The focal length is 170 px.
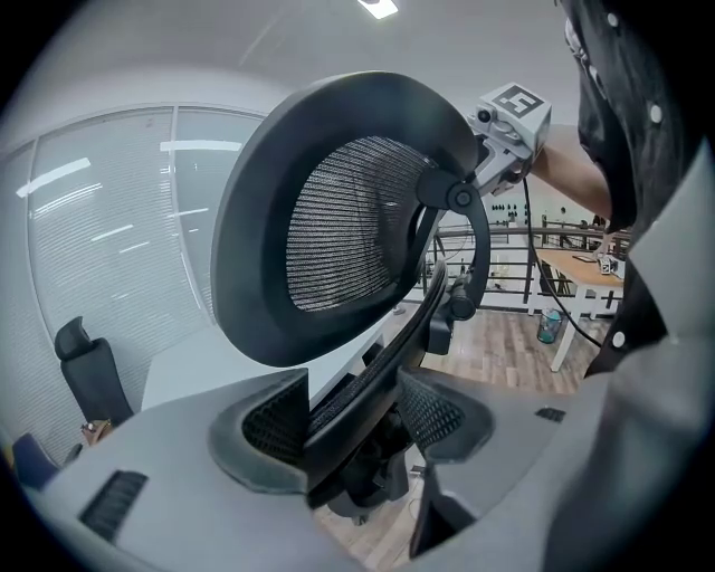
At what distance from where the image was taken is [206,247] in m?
0.837

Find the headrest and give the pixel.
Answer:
[334, 222]

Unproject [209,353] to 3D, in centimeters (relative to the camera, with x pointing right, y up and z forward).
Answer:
(-65.3, -30.3, 58.4)

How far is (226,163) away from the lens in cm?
84.4

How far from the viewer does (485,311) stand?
5.476 feet

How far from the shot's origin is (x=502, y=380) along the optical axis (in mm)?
853

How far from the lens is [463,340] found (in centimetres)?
135.7

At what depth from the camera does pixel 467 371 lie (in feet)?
3.397

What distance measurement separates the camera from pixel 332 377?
0.423 meters

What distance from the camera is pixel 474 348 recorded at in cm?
122.7

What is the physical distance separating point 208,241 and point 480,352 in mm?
2163

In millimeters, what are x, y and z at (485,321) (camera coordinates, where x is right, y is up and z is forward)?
(1376, -373, 1506)
